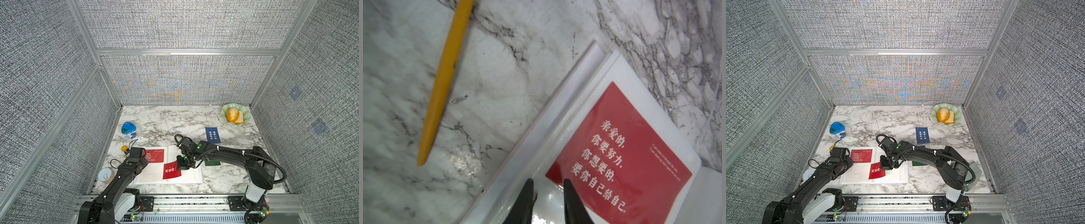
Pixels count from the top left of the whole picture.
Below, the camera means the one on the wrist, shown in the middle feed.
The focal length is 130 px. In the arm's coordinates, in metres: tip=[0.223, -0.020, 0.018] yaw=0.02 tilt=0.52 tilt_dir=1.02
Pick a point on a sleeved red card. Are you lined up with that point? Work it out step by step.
Sleeved red card: at (625, 155)
Going straight down, the gripper lands at: (546, 184)
Offset right in the image ≈ 0.072 m
Offset up in the image ≈ 0.015 m
Image right, in the arm's axes = (cos(yaw), sin(yaw)) = (cos(0.02), sin(0.02)) = (1.000, 0.020)
Image up, in the arm's axes = (-sin(yaw), cos(yaw)) = (-0.020, 1.000)
Move = offset right · image right + offset up · image up = 0.072 · (1.000, 0.020) + 0.015 · (-0.020, 1.000) = (0.072, 0.016) m
New position = tip + move = (0.223, -0.020) + (0.072, 0.016) = (0.295, -0.004) m
Distance to move = √(0.072² + 0.016²) = 0.074 m
Lined up (within 0.02 m)? 0.074 ≥ 0.02, so no
